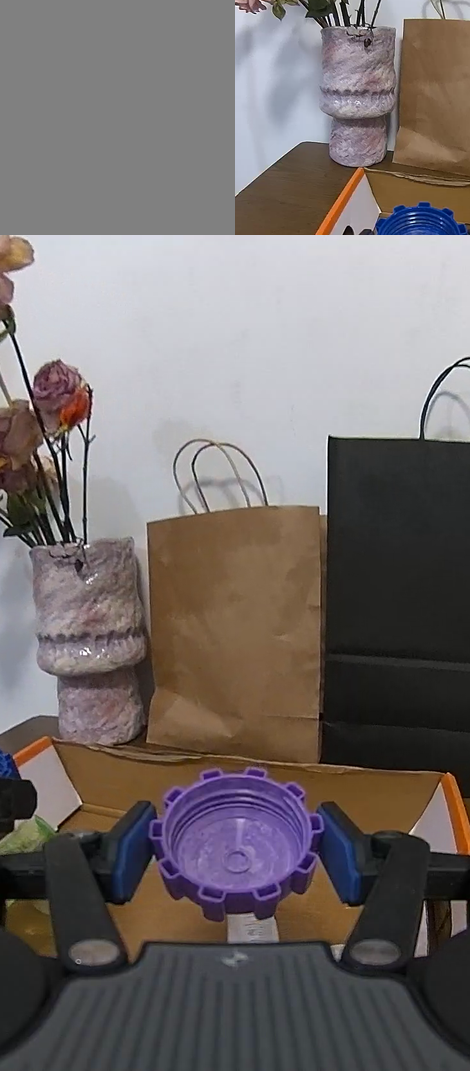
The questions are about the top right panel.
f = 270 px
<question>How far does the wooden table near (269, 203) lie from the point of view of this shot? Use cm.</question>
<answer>Roughly 38.1 centimeters</answer>
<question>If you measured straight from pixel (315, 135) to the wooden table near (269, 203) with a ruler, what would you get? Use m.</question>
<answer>Roughly 0.262 meters</answer>
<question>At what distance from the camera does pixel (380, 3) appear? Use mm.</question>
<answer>Roughly 495 millimeters</answer>
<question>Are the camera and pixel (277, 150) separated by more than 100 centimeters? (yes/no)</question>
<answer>No</answer>
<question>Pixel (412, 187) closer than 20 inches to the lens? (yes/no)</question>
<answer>Yes</answer>
